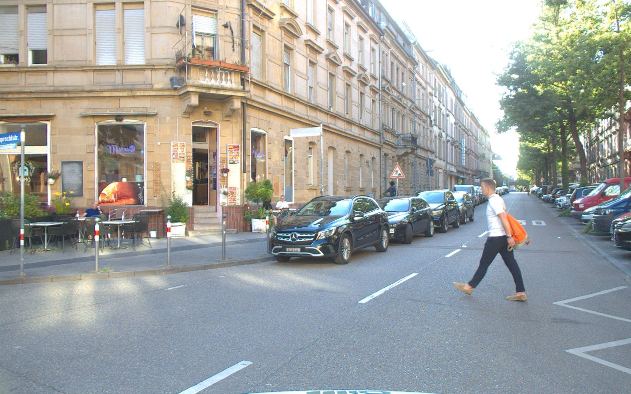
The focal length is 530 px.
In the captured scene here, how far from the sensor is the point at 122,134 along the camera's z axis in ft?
69.3

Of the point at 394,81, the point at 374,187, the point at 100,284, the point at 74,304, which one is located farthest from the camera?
the point at 394,81

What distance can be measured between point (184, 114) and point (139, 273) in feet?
27.2

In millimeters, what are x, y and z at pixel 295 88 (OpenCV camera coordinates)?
(-1137, -4572, 24054)

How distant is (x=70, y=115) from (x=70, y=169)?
5.76ft

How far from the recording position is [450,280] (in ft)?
30.5

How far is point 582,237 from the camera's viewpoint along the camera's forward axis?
1824 centimetres

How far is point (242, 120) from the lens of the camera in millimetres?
19476

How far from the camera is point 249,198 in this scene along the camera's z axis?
19.0 metres

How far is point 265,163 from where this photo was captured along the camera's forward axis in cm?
2164

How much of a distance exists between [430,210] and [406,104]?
29202 mm

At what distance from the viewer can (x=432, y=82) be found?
197 feet

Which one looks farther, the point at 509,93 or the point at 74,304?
the point at 509,93

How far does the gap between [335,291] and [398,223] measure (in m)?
8.25

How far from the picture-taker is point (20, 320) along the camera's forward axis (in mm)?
6937

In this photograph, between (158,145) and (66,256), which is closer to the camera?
(66,256)

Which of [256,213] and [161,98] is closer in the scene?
[161,98]

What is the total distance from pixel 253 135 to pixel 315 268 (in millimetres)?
13919

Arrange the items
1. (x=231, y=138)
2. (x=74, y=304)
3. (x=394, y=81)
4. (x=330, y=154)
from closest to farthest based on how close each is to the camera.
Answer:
(x=74, y=304) < (x=231, y=138) < (x=330, y=154) < (x=394, y=81)

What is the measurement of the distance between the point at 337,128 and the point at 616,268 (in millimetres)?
19291

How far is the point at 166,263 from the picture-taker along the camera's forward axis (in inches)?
468

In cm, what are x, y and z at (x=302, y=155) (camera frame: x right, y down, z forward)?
(-84, -173, 2490)

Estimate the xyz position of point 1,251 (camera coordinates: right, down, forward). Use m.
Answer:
(-8.69, 1.48, 14.43)
